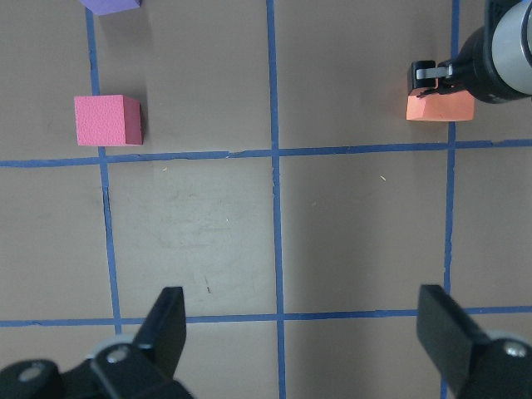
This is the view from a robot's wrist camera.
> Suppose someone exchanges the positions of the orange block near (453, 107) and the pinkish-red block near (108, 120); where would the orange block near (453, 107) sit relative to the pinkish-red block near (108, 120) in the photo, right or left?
Left
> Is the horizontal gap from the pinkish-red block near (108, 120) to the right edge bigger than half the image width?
Yes
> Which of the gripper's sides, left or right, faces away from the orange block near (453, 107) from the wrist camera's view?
Left
